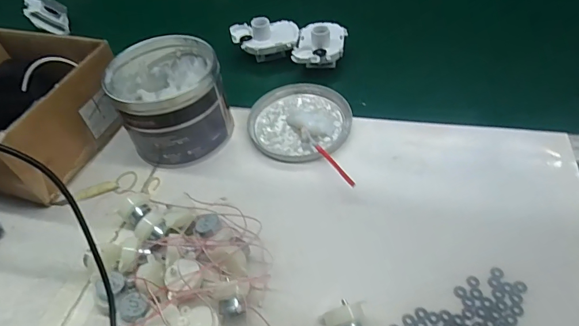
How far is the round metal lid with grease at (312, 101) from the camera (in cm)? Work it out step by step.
Edge pixels: (247, 122), (352, 122)
Actual size ≈ 13.4 cm
Apparent size = 352 - 247 = 105 px
Focal length ≈ 400 px
Depth = focal length · actual size / apparent size = 400 · 13.4 / 105 = 51.0 cm
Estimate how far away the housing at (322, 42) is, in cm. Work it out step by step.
Edge pixels: (291, 51), (343, 51)
Actual size ≈ 7.7 cm
Apparent size = 343 - 291 = 52 px
Depth = focal length · actual size / apparent size = 400 · 7.7 / 52 = 59.2 cm
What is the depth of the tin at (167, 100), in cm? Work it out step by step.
Edge pixels: (139, 42), (203, 158)
Actual size ≈ 16.1 cm
Apparent size = √((203 - 139)² + (158 - 42)²) = 132 px
Depth = focal length · actual size / apparent size = 400 · 16.1 / 132 = 48.8 cm
